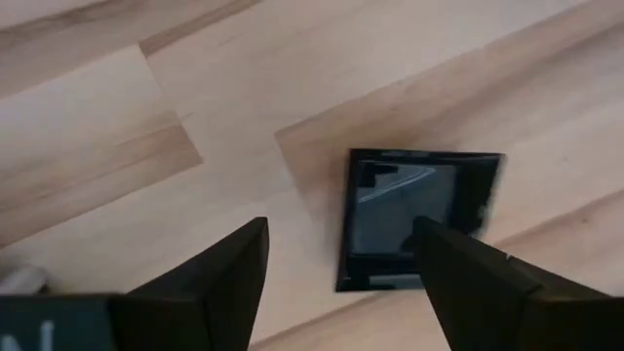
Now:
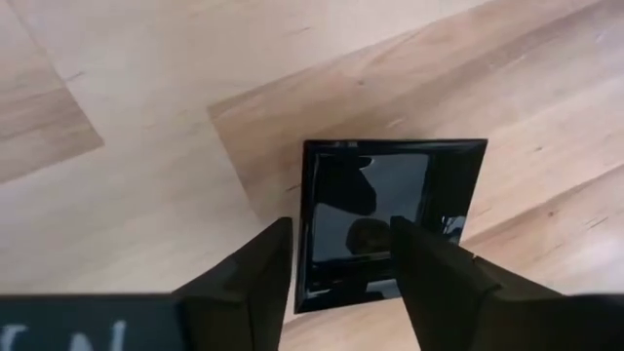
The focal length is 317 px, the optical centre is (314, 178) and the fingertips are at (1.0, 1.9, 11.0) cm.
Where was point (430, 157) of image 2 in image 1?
[457, 167]
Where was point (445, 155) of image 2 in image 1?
[469, 166]
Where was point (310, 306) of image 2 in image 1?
[349, 287]
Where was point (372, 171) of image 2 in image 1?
[406, 177]
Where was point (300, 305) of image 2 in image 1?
[340, 285]
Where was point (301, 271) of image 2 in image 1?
[342, 260]
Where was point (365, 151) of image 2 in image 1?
[399, 160]
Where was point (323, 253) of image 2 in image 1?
[361, 246]
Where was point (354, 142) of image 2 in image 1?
[390, 152]
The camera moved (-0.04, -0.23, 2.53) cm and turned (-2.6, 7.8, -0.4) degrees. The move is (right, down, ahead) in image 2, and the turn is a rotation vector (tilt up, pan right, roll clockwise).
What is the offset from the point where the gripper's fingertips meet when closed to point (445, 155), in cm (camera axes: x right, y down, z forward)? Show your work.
In image 1: (469, 166)
Lens distortion: small
With the camera's turn undone = (469, 166) rotated by (2.6, -7.8, 0.4) degrees = (419, 153)
Shift in x = 419 − 445 = -26 px
Pixels from centre = 419 − 314 = 105 px
Depth = (focal length × move right − pixels from centre × move ahead) ÷ shift = (317 × (-0.04) − 105 × 2.53) ÷ (-26) = (-12.68 − 265.65) ÷ (-26) = -278.33 ÷ (-26) = 10.7 cm
Right of the camera = (x − centre x) × depth ÷ focal length = (445 − 314) × 10.7 ÷ 317 = 4.4 cm
Down from the camera = (y − centre y) × depth ÷ focal length = (155 − 178) × 10.7 ÷ 317 = -0.8 cm
From the fingertips = (right, down, depth) − fingertips = (4.4, -0.8, 10.7) − (1.0, 1.9, 11.0) = (3.4, -2.7, -0.3) cm
Between the fingers? no
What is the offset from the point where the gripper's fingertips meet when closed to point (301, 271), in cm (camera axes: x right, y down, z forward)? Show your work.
In image 1: (342, 260)
Lens distortion: small
With the camera's turn undone = (342, 260) rotated by (2.6, -7.8, 0.4) degrees = (298, 245)
Shift in y = 245 − 271 = -26 px
Pixels from centre = 245 − 178 = 67 px
Depth = (focal length × move down − pixels from centre × move ahead) ÷ shift = (317 × (-0.23) − 67 × 2.53) ÷ (-26) = (-72.91 − 169.51) ÷ (-26) = -242.42 ÷ (-26) = 9.3 cm
Right of the camera = (x − centre x) × depth ÷ focal length = (301 − 314) × 9.3 ÷ 317 = -0.4 cm
Down from the camera = (y − centre y) × depth ÷ focal length = (271 − 178) × 9.3 ÷ 317 = 2.7 cm
From the fingertips = (right, down, depth) − fingertips = (-0.4, 2.7, 9.3) − (1.0, 1.9, 11.0) = (-1.4, 0.8, -1.7) cm
Between the fingers? yes
